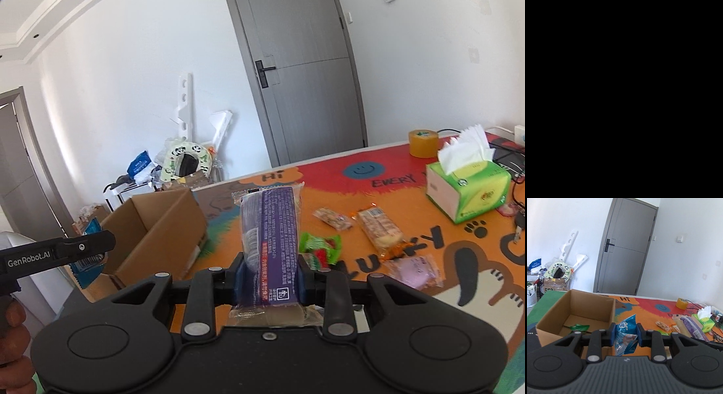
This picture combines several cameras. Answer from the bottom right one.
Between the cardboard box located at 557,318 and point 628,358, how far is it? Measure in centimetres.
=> about 26.9 centimetres
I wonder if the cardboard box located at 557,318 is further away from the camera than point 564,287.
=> no
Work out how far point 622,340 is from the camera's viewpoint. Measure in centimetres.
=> about 12.5 centimetres
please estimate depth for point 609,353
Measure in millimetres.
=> about 172 millimetres
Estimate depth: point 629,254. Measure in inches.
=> about 76.3 inches
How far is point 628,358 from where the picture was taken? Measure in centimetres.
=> about 5.9 centimetres
